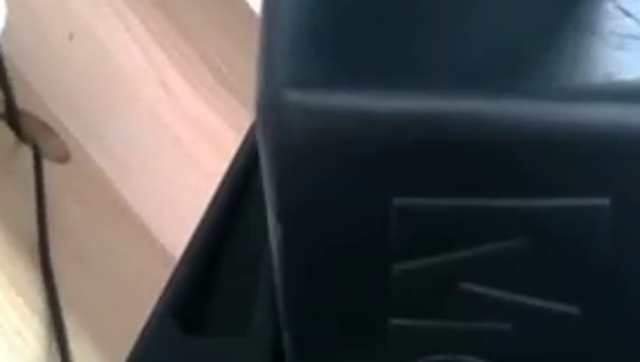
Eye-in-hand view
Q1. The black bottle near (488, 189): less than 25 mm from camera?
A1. nope

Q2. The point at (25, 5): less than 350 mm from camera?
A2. nope

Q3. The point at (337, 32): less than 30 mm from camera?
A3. nope

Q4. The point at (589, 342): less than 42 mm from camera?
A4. nope

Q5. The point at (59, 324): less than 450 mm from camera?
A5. yep

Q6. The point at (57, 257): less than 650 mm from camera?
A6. yep

